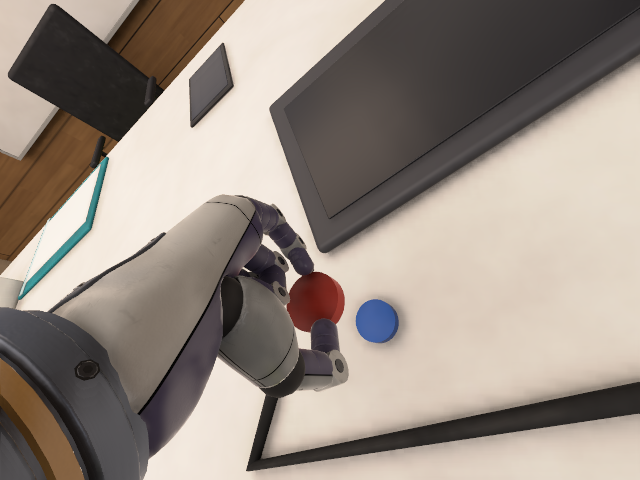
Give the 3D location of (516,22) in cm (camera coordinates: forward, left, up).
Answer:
(28.7, -20.2, 22.3)

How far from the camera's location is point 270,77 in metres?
0.593

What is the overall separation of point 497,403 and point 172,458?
1.258ft

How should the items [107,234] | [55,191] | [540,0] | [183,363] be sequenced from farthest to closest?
1. [55,191]
2. [107,234]
3. [540,0]
4. [183,363]

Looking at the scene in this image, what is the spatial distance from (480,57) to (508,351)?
291 mm

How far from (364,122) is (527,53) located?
17.0cm

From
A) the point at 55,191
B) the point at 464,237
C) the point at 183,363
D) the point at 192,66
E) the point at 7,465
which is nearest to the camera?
the point at 7,465

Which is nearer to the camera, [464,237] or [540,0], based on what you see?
[464,237]

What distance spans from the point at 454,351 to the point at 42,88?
219.6 centimetres

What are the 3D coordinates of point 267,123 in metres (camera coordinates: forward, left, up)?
(0.529, 0.099, 0.221)

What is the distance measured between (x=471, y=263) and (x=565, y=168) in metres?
0.109

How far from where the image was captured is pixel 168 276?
0.078 meters

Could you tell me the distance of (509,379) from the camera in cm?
20.4

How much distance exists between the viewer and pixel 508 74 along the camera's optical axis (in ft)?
0.887

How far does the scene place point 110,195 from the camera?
0.911 metres

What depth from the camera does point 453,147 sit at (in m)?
0.277

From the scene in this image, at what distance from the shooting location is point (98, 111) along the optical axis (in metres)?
1.627

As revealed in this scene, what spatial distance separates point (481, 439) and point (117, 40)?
2507 mm

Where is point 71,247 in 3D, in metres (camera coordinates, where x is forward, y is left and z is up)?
(0.918, 0.817, -0.025)

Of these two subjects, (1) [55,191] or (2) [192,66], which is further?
(1) [55,191]

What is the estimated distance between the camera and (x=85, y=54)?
4.648 ft

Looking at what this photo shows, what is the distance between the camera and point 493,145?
0.869 ft

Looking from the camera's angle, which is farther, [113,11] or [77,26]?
[113,11]
